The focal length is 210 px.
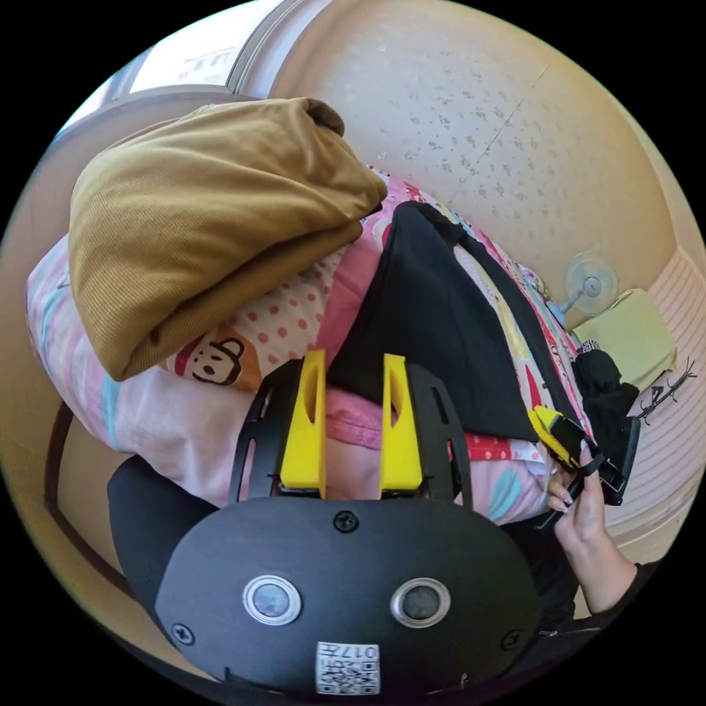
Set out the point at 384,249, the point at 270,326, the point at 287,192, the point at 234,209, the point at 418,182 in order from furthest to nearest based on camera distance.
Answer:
the point at 418,182 → the point at 384,249 → the point at 270,326 → the point at 287,192 → the point at 234,209

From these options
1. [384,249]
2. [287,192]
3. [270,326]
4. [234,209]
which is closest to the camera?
[234,209]

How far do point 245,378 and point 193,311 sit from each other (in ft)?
0.19

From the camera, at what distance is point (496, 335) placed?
320 millimetres

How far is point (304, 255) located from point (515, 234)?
6.686 ft

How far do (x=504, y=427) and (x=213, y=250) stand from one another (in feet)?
1.07

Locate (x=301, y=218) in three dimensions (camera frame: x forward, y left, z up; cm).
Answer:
(11.6, 3.7, 9.5)

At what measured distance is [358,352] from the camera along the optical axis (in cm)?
19.9

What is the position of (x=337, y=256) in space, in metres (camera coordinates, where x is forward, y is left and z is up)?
(0.258, 0.026, 0.141)

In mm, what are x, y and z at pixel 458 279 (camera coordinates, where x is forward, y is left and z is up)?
(355, -196, 158)

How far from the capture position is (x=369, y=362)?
0.20 m

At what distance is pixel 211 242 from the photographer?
0.08 metres

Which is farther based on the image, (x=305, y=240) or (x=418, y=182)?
(x=418, y=182)

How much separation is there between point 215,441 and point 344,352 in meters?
0.13

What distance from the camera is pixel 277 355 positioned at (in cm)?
15.3

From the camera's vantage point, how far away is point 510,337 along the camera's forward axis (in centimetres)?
39.7

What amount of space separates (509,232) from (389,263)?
181.7 cm

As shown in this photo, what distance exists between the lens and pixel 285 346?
0.16 m

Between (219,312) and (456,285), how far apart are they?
0.38 metres

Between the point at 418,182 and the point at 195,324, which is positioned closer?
the point at 195,324

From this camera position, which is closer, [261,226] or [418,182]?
[261,226]

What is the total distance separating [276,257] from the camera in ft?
0.42

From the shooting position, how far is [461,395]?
22.4 cm
